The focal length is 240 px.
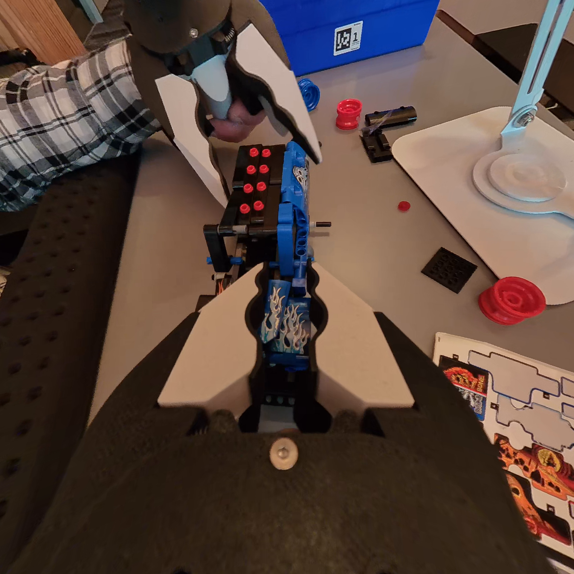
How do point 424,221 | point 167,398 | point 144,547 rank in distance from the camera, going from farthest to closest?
point 424,221
point 167,398
point 144,547

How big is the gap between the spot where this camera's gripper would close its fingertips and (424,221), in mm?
161

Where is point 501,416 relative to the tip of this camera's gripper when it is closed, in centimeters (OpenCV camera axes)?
(13.8, 9.9, 0.3)

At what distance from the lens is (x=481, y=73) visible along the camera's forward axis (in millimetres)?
331

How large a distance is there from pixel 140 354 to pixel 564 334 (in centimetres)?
32.5

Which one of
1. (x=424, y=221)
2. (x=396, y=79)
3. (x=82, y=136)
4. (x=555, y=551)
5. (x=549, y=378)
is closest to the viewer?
(x=555, y=551)

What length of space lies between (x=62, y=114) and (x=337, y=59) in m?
0.38

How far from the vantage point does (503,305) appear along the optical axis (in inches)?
6.67

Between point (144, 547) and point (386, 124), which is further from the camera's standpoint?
point (386, 124)

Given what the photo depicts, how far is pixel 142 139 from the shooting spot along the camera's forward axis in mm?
302

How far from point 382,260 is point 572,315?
0.457ft

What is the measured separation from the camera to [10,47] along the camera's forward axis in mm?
432

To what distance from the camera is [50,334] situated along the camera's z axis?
19.5 cm

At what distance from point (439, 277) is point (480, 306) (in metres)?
0.04

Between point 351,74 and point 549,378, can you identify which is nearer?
point 549,378

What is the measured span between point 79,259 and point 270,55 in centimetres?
23.7

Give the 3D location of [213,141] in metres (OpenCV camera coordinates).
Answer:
(-0.101, -0.198, 0.329)

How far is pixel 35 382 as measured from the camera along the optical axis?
17.8 cm

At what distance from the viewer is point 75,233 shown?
9.60 inches

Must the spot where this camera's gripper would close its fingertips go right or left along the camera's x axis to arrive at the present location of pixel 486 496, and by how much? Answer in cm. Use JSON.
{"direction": "right", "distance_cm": 3.8}

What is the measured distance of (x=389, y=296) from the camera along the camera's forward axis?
20.2cm

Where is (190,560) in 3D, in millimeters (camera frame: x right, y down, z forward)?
(-15, 42, 37)

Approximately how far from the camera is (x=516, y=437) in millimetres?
150

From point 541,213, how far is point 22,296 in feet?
1.53

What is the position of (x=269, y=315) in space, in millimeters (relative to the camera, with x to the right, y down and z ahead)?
(-10, 16, 133)

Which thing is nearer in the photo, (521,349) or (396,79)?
(521,349)

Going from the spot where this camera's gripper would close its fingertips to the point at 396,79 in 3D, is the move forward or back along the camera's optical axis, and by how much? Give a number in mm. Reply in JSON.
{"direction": "forward", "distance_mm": 195}
